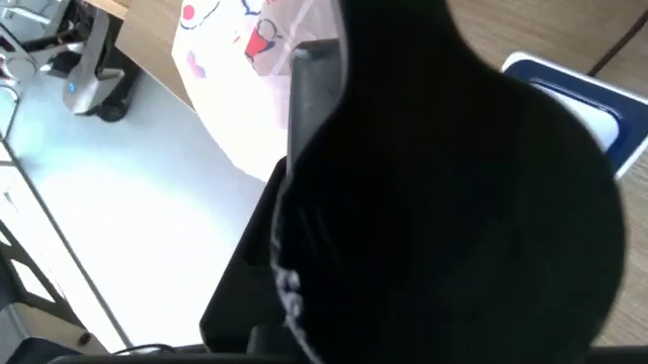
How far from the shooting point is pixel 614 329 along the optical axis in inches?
9.20

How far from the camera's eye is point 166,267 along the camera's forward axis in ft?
4.756

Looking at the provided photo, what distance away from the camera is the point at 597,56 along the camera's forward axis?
247 mm

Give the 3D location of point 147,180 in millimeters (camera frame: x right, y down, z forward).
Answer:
(-844, 5, 1562)

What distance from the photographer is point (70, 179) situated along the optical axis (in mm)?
1847

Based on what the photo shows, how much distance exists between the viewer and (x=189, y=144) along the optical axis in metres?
1.461

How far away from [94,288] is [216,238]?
2.782 ft

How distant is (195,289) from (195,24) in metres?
1.323

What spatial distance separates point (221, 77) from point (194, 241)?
4.086 feet

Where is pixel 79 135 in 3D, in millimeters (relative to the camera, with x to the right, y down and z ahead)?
(-1392, -248, 1851)

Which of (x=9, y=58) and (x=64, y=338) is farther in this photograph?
(x=9, y=58)

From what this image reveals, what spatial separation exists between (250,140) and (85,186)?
6.303ft

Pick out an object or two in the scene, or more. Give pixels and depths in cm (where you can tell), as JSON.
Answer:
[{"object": "scanner", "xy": [598, 101], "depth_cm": 19.2}, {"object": "dark mass", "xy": [435, 202]}]

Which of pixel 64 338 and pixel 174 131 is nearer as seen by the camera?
pixel 64 338

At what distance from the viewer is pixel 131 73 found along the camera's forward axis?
161.5 cm

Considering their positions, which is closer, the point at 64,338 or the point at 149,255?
the point at 64,338

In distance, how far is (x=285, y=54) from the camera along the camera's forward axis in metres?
0.374

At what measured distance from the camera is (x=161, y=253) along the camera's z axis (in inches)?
57.89
